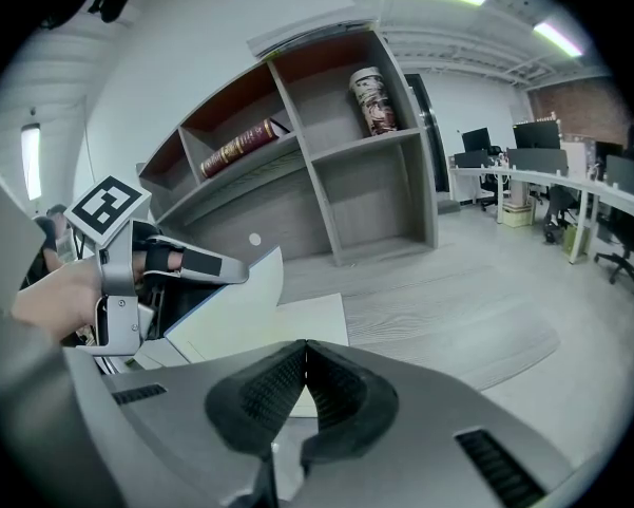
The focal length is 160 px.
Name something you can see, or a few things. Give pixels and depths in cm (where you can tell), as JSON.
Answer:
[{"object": "patterned jar", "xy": [372, 100]}, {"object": "white page", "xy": [296, 316], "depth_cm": 28.0}, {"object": "cover", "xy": [229, 297], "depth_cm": 14.4}]

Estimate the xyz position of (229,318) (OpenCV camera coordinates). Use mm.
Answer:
(-86, 63, 137)

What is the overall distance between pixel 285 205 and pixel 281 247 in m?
0.15

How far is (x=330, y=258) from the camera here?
480 mm

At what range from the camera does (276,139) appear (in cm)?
30.1

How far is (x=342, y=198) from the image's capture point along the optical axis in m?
0.47

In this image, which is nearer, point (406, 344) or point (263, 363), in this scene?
point (263, 363)

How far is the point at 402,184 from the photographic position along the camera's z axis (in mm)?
420

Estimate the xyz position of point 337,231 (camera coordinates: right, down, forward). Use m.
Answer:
(0.065, -0.072, 0.514)

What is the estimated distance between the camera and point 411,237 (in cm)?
44.0

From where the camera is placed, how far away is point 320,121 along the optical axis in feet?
1.25

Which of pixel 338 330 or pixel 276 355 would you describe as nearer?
pixel 276 355

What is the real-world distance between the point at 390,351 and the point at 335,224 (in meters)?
0.40

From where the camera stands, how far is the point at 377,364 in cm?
6.9

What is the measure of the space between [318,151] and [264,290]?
416 millimetres

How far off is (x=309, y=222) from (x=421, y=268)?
13.73 inches

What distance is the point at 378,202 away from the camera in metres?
0.46

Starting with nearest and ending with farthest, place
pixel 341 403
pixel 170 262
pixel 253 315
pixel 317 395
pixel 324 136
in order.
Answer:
pixel 341 403 → pixel 317 395 → pixel 170 262 → pixel 253 315 → pixel 324 136
